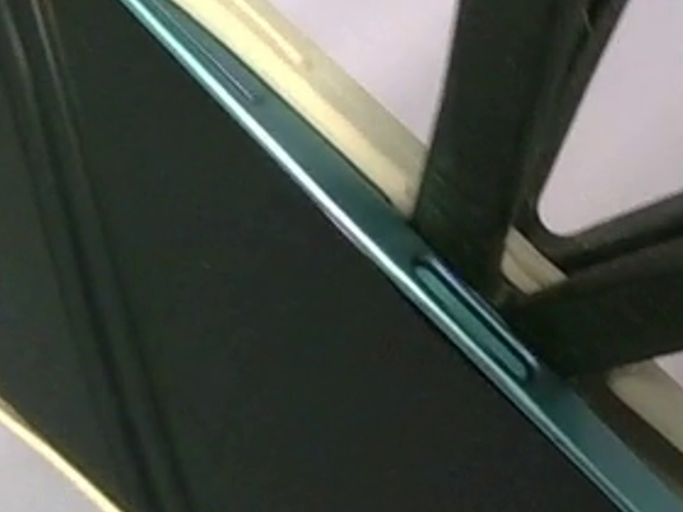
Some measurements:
Query: From where this photo was taken, how far away is pixel (10,42) (inches)? Round it. Leave out the unit.
Result: 5
Query: For this image, determine the depth of pixel (125,81). In inches, please. Round it. Leave out the unit.
Result: 5
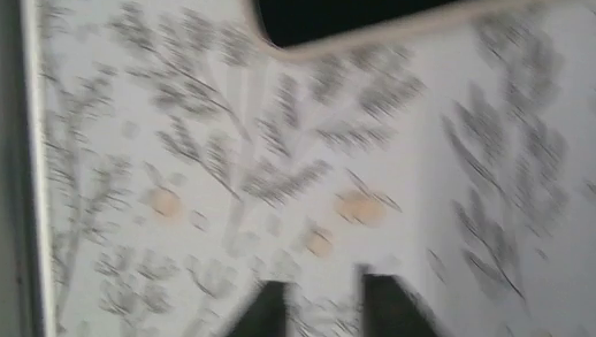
Query: From where this photo was taken, how far away is pixel (570,295) (inches)? Round it. Leave out the unit.
Result: 6
Query: For this image, determine the depth of pixel (145,51). In inches, please. Round it. Leave out the unit.
Result: 7
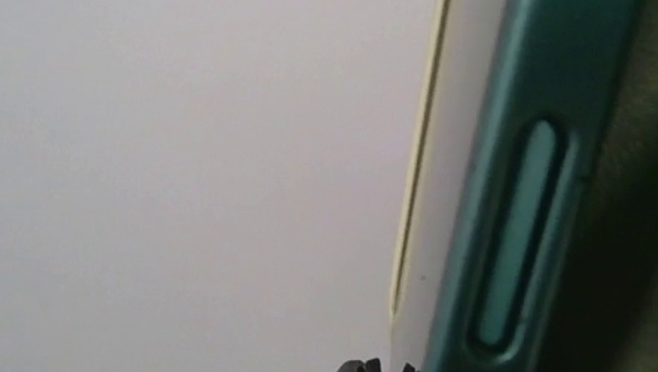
Query: From where this photo was taken, how far away is pixel (231,57) (inches)? Round it. Leave out the unit.
Result: 14
Query: For this image, determine the depth of pixel (477,332). In inches, please. Round it. Leave out the unit.
Result: 2
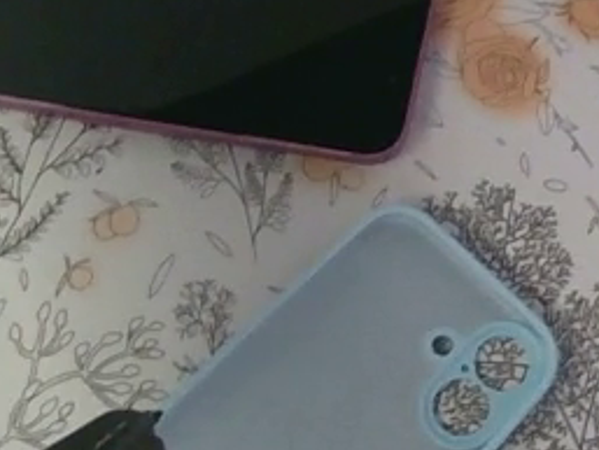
Query: From where this photo was taken, how far away is pixel (544,157) (inches)? Round it. Leave out the unit.
Result: 13
Query: For this image, determine the depth of pixel (455,339). In inches, please. Round it. Leave out the unit.
Result: 12
